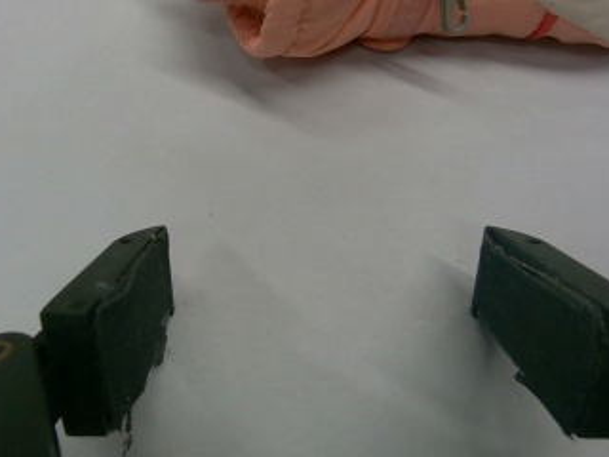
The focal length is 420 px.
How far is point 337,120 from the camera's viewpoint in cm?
15.4

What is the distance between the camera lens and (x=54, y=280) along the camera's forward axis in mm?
117

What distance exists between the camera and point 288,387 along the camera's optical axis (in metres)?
0.110

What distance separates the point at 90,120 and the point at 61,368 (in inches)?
4.40

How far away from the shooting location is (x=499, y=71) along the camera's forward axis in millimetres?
173

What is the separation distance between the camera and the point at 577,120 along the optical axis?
0.541 feet

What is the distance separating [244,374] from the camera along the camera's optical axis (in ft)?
0.364

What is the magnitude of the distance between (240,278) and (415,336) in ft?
0.175

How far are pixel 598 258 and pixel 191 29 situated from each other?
0.570 feet

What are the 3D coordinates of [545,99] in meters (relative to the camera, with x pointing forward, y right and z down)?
(0.168, 0.096, -0.051)

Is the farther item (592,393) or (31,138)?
(31,138)

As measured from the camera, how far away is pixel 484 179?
14.8 cm

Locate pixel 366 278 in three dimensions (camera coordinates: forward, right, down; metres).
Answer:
(0.126, 0.019, 0.015)

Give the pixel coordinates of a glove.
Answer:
(314, 29)

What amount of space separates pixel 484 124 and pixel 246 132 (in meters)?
0.090

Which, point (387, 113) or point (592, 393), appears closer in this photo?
point (592, 393)

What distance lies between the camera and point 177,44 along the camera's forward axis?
0.167 meters

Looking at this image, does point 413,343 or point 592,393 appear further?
point 413,343
